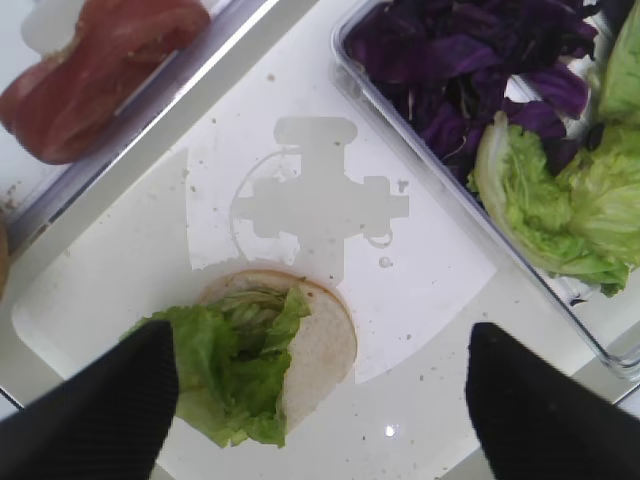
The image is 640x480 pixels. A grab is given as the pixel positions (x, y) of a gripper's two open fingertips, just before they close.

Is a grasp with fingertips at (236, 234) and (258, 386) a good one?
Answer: No

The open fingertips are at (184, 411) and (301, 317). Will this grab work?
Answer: No

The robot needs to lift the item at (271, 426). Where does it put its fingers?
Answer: [[174, 341], [321, 282]]

